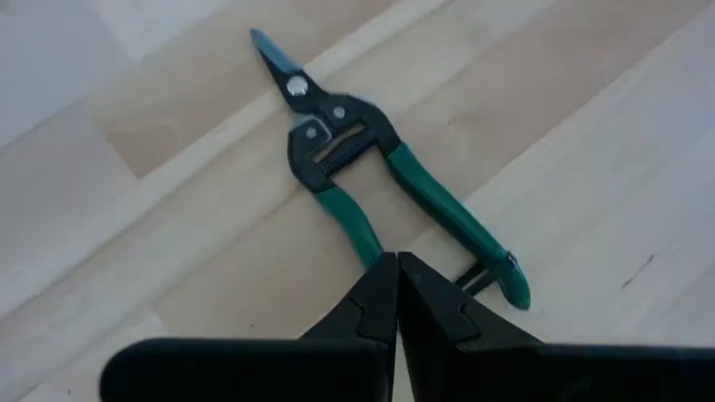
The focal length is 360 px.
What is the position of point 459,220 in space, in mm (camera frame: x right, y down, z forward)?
(40, 6, 147)

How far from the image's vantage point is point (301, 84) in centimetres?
15.7

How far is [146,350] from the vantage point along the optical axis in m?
0.035

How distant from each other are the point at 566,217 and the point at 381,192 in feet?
0.279

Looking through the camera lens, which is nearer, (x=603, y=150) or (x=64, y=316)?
(x=64, y=316)

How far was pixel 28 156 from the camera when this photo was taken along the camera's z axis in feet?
0.504

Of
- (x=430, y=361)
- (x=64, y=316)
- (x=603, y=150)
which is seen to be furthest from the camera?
(x=603, y=150)

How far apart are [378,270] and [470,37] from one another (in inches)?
5.33

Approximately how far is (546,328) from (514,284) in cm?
3.0

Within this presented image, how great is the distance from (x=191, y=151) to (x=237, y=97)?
0.031 metres

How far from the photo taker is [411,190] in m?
0.152

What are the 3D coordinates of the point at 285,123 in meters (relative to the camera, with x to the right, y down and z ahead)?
(-0.034, -0.036, 0.161)

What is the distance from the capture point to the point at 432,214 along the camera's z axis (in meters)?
0.152

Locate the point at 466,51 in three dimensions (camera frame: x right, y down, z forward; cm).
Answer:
(5.0, -7.3, 17.1)

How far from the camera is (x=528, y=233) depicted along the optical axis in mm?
161

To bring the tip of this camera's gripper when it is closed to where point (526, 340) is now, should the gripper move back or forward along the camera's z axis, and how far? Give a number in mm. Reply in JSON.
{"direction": "back", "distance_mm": 51}

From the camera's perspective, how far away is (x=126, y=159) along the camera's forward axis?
0.511 ft

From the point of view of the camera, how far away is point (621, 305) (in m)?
0.159

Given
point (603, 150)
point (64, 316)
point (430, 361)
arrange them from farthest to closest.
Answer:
point (603, 150) > point (64, 316) > point (430, 361)

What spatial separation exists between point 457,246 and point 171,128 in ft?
0.446

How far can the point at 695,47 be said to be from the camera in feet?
0.583

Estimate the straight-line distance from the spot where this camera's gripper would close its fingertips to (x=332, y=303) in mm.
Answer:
53

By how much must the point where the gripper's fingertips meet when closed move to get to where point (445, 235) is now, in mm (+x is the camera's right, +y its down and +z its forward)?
(27, -6, 49)

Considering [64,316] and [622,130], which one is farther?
[622,130]

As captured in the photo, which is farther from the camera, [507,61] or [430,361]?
[507,61]

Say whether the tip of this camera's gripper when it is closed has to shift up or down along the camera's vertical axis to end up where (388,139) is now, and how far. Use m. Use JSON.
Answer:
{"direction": "up", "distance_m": 0.047}
